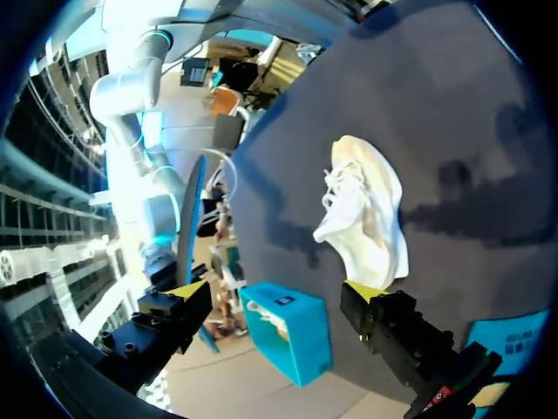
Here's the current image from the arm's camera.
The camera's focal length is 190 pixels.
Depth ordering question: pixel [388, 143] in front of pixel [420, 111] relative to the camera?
no
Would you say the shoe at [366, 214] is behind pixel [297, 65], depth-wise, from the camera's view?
no
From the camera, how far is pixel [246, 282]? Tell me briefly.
The distance between the lens and pixel [246, 282] is 1027 mm.
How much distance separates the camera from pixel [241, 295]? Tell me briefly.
Pixel [241, 295] appears at a camera distance of 703 mm.
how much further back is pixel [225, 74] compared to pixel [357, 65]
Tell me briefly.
Taking pixel [357, 65] as the reference, pixel [225, 74] is farther away by 1525 mm.
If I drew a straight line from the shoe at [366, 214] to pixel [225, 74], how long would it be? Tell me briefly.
The actual distance between the shoe at [366, 214] and pixel [225, 74] is close to 2494 mm.
